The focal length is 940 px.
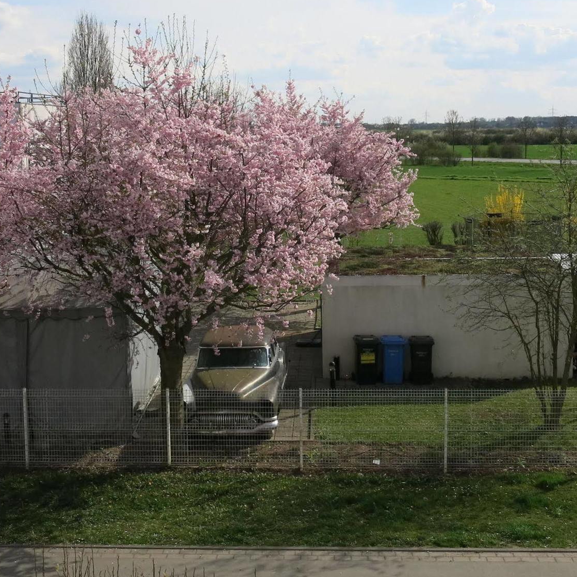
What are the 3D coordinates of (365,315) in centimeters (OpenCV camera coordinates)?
(153, 53, 1865)

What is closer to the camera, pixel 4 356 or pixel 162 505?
pixel 162 505

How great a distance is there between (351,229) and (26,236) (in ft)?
50.1

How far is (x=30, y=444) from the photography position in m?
13.9

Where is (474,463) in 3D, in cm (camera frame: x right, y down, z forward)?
(259, 242, 1325)

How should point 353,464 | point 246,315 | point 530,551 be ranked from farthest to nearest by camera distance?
point 246,315 > point 353,464 > point 530,551

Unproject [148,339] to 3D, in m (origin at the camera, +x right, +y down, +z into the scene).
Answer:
(-2.53, 0.90, 16.99)

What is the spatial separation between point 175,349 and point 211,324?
3.03 ft

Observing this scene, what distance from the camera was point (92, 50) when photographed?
175 ft

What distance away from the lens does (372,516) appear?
38.6ft

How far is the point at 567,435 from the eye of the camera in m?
13.9

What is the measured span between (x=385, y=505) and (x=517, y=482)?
1944 mm

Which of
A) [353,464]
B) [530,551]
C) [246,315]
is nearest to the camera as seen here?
[530,551]

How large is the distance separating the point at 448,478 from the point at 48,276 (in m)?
7.63

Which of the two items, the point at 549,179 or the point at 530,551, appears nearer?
the point at 530,551

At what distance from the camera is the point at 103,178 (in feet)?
43.4

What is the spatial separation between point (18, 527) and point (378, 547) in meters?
4.36

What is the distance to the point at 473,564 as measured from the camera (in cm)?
1055

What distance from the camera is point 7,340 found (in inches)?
589

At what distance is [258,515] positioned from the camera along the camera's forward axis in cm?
1183

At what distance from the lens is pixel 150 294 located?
13705 millimetres

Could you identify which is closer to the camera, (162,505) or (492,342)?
(162,505)

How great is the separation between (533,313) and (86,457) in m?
7.90
